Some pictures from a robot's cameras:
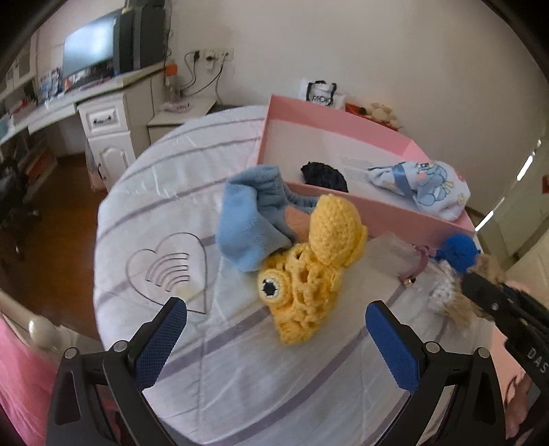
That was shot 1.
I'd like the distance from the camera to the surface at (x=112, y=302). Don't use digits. Four inches.
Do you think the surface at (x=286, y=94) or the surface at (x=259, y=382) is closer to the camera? The surface at (x=259, y=382).
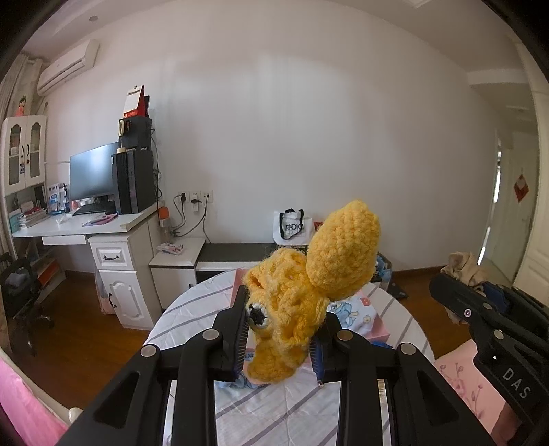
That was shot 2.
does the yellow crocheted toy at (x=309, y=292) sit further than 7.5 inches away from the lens No.
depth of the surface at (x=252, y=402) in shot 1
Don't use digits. Four inches.
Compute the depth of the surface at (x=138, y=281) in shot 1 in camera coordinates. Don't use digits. Five inches.
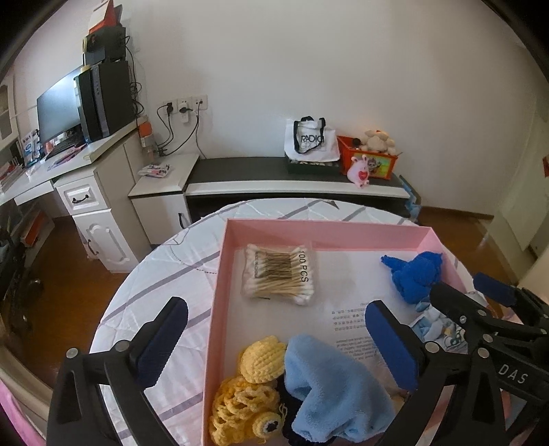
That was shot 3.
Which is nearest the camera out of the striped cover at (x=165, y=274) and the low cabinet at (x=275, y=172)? The striped cover.
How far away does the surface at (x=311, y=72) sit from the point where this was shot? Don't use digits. Thirty inches.
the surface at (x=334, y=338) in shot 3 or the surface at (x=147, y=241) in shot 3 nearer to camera The surface at (x=334, y=338) in shot 3.
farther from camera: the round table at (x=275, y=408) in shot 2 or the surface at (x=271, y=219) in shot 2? The surface at (x=271, y=219) in shot 2.
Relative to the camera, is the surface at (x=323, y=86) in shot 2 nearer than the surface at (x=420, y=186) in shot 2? Yes.
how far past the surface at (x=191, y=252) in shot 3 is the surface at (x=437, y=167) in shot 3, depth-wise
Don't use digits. Thirty-four inches.
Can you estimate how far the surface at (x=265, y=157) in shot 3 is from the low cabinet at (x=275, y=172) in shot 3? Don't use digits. Seven inches.
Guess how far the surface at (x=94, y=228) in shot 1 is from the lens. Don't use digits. Thirty-five inches.
